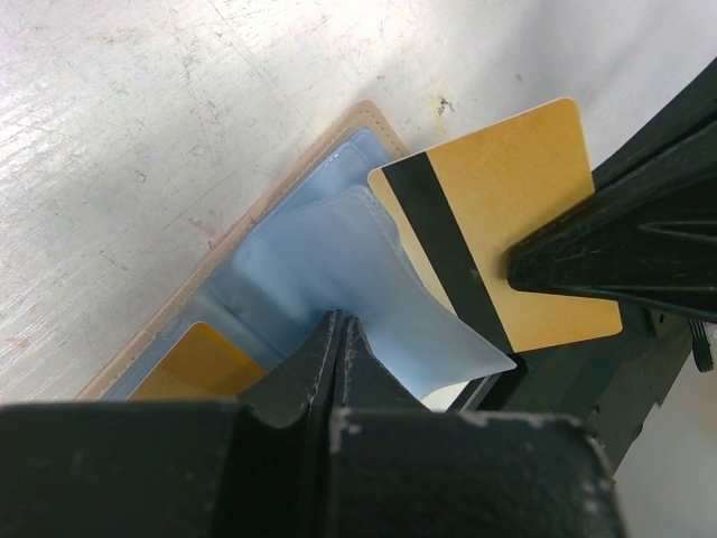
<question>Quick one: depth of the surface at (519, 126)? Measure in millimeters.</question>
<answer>approx. 105mm</answer>
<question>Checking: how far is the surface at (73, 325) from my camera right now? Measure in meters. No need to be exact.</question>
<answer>approx. 0.11m</answer>
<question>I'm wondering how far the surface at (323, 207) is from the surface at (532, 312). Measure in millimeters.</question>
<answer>approx. 75mm</answer>
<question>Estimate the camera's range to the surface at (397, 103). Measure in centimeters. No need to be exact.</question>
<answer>approx. 16cm</answer>
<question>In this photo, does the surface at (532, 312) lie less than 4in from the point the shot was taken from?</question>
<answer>no</answer>
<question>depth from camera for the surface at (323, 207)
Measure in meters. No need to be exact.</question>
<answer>approx. 0.14m</answer>
